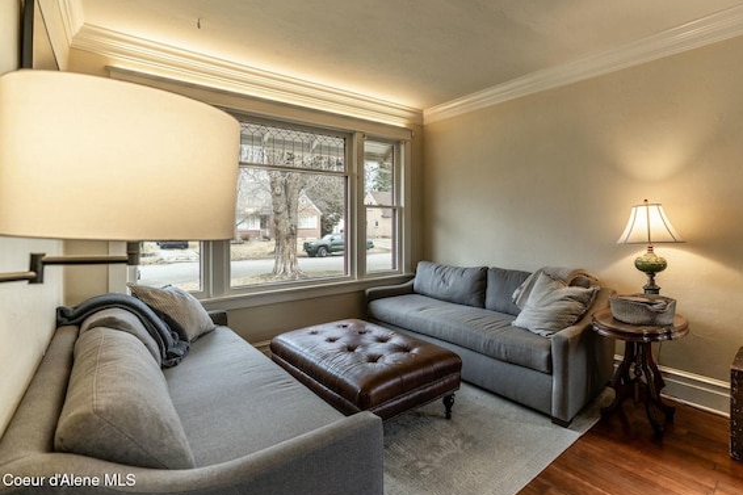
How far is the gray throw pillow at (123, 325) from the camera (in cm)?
179.2
